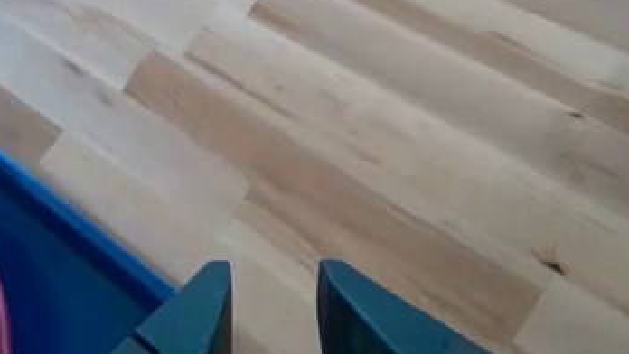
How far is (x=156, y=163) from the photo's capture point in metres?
0.377

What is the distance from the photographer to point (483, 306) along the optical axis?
334mm

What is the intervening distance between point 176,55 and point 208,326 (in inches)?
13.79

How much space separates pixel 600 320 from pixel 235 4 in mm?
290

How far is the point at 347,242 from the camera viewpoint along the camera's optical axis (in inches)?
13.80

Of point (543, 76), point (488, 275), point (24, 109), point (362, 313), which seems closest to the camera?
point (362, 313)

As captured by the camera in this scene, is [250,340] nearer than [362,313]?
No

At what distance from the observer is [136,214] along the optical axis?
36.8 centimetres

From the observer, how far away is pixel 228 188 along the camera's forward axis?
0.367 m

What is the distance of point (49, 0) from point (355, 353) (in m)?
0.429

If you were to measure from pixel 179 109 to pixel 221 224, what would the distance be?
0.086m

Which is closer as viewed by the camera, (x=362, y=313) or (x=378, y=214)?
(x=362, y=313)

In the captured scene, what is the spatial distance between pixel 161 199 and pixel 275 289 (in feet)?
0.309

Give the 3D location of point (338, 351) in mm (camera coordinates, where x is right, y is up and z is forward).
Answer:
(3, -27, 93)

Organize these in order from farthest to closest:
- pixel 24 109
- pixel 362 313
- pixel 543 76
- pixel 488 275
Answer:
pixel 24 109, pixel 543 76, pixel 488 275, pixel 362 313

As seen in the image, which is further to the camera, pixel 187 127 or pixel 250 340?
pixel 187 127

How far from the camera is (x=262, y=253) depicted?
0.353 m

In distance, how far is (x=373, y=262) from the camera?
346 millimetres

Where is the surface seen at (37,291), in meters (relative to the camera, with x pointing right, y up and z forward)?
(-0.180, -0.075, 0.359)

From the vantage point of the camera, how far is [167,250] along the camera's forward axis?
0.359 m

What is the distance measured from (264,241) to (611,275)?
0.609 ft

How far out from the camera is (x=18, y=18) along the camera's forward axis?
422 millimetres

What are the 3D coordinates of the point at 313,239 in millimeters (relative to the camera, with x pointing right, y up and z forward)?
(-2, -37, 353)
